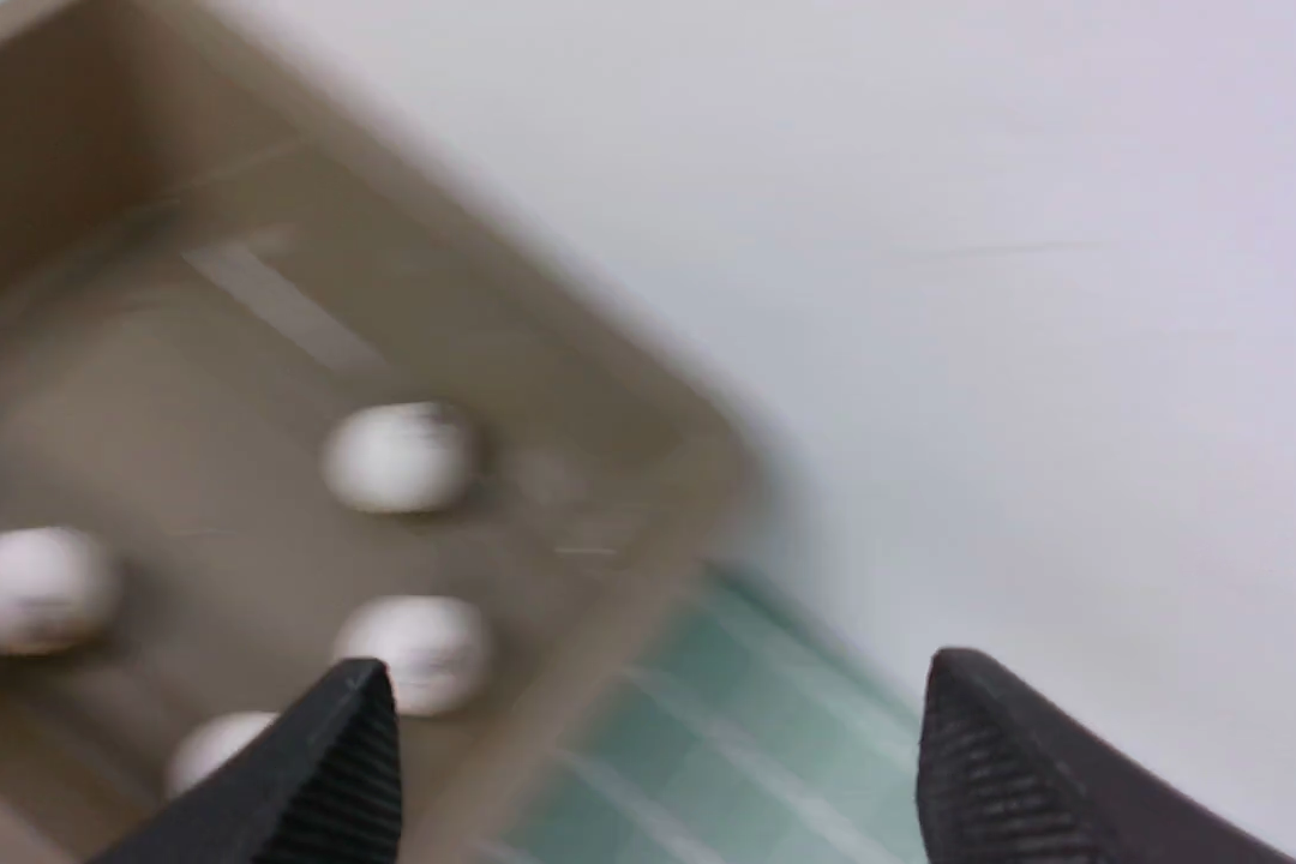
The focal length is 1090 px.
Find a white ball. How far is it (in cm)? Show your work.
Location: (29, 595)
Edges: (30, 529), (30, 654)
Size in pixels = 654 - 529 = 125 px
Real size: about 3.9 cm
Distance = focal length * real size / size in pixels = 1090 * 3.9 / 125 = 34.0 cm
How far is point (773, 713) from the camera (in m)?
0.42
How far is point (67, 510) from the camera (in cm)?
37.8
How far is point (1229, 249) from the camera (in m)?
0.21
